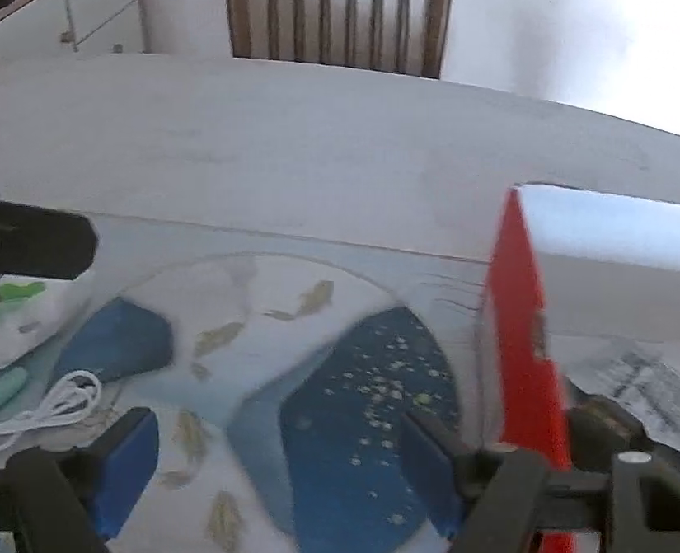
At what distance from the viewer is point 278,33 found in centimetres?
120.1

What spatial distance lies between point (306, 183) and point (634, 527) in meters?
0.453

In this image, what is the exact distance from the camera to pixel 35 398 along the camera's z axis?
1.091 feet

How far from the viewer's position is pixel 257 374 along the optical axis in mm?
357

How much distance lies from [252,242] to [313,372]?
126 mm

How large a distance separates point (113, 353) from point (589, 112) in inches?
21.67

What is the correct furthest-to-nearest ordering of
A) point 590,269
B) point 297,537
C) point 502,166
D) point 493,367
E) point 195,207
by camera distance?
point 502,166 → point 195,207 → point 590,269 → point 493,367 → point 297,537

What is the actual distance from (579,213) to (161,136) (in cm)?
38.9

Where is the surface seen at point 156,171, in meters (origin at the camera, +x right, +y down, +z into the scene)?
(-0.158, -0.091, 0.508)

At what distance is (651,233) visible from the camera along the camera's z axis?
32.8cm

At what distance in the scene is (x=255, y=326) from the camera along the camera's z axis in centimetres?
38.6

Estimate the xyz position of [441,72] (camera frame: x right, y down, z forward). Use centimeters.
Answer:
(23.1, -45.1, 130.3)

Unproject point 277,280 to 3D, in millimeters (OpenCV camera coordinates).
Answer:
(-43, 3, 416)

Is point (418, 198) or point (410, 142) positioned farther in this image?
point (410, 142)

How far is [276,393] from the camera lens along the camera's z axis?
0.349 meters

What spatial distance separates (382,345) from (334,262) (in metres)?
0.081

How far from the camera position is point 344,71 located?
0.664 metres

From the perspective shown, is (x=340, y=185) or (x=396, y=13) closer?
(x=340, y=185)

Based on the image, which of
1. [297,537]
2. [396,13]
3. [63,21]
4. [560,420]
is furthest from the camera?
[396,13]

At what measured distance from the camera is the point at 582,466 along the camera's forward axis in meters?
0.282

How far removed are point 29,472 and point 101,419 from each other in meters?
0.268

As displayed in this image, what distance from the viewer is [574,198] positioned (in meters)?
0.319

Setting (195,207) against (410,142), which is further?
(410,142)
